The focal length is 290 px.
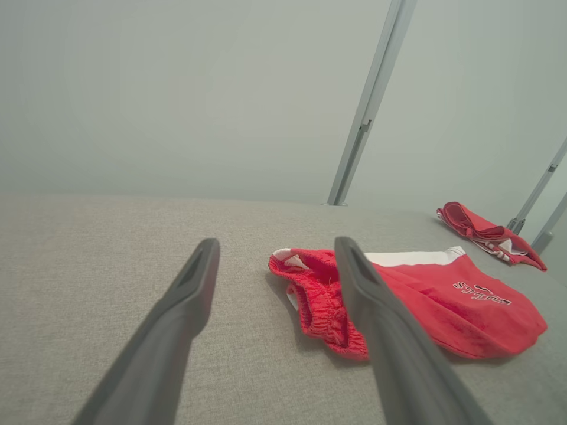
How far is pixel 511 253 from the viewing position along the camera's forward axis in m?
0.503

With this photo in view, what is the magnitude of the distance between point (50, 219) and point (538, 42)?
1243 millimetres

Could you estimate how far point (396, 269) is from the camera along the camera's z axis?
0.330m

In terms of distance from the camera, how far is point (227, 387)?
0.187m

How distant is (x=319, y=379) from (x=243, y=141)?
59.6cm

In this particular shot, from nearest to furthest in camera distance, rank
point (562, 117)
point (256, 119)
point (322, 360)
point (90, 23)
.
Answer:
point (322, 360) < point (90, 23) < point (256, 119) < point (562, 117)

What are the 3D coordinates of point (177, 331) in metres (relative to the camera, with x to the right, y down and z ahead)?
(-0.026, 0.029, 0.069)

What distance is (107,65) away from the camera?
54.2 cm

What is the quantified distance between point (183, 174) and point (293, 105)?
0.311 metres

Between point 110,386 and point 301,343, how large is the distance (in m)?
0.197

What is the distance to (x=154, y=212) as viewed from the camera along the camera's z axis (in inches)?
14.64

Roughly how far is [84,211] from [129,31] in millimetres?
386

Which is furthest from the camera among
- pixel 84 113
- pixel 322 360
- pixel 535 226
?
pixel 535 226

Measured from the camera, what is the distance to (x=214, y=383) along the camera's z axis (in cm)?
18.7

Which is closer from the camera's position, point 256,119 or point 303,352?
point 303,352

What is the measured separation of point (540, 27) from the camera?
0.811 m

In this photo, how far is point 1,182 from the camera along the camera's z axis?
0.564 metres

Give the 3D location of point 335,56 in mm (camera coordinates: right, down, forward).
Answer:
(122, -367, 696)

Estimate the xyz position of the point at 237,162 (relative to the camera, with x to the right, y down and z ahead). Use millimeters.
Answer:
(-116, -124, 728)

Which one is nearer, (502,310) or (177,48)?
(502,310)

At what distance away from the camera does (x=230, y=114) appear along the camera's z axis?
0.669 meters

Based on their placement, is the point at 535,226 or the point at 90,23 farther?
the point at 535,226

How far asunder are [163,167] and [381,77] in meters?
0.594
